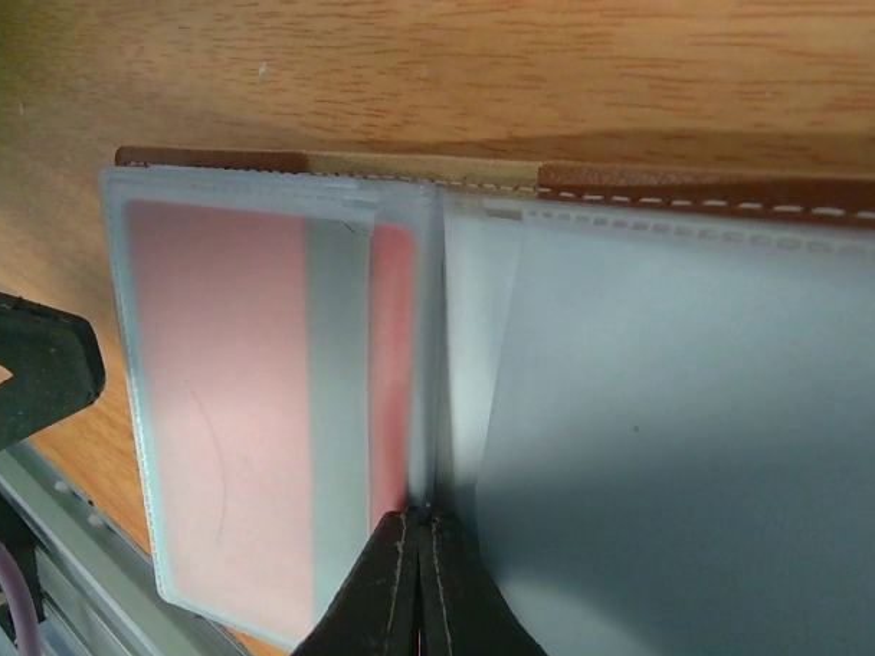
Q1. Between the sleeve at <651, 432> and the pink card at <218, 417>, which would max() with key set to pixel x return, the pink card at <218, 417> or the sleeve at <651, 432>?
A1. the sleeve

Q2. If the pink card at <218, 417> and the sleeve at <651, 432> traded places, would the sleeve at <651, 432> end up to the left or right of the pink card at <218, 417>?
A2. left

